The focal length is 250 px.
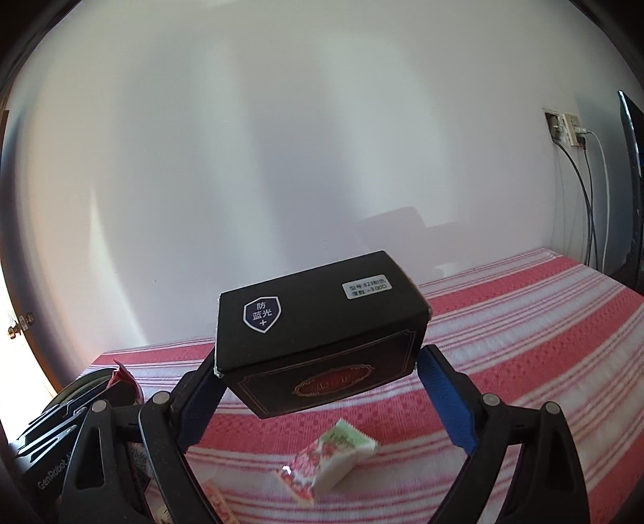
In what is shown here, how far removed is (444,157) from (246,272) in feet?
1.571

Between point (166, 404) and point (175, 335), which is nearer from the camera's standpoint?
point (166, 404)

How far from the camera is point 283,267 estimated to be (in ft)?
1.643

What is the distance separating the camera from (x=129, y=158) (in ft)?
1.328

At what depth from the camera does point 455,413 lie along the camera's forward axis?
0.072 m

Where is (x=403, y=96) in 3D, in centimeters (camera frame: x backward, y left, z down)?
(-38.2, -15.8, -35.9)

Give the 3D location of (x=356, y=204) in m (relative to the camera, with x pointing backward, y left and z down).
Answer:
(-0.459, -0.062, -0.138)

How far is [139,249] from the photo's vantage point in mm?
482

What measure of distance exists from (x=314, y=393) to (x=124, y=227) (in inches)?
24.79

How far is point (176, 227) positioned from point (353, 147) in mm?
404

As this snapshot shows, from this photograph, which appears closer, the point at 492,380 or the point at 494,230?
the point at 492,380

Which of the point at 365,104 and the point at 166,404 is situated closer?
the point at 166,404

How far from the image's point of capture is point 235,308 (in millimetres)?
107

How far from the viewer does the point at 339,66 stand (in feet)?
1.181

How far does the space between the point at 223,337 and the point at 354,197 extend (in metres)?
0.412

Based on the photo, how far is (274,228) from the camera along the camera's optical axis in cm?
47.4

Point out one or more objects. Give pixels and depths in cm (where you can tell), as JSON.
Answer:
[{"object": "black box", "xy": [317, 321], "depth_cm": 9.6}, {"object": "pink-and-green sweet", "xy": [330, 459]}]

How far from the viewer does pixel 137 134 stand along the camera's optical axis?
0.386 meters
